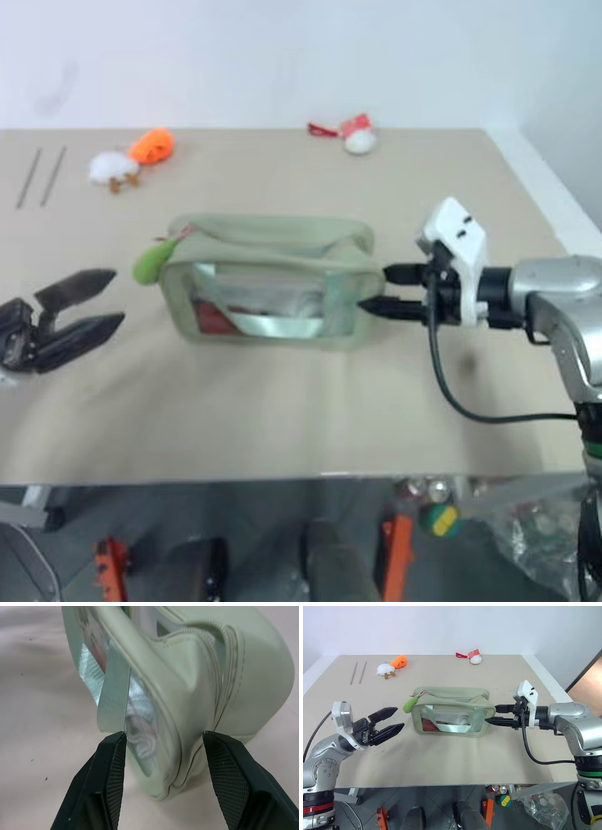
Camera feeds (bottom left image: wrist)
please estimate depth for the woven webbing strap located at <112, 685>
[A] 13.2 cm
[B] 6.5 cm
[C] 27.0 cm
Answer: A
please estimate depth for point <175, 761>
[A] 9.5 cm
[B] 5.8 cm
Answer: A
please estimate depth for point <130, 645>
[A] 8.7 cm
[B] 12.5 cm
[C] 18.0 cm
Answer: A
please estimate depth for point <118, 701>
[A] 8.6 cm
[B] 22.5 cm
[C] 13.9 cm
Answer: C
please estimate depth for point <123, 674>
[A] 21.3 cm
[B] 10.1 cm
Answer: B
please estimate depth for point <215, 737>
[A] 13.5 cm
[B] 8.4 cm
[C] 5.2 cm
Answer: B
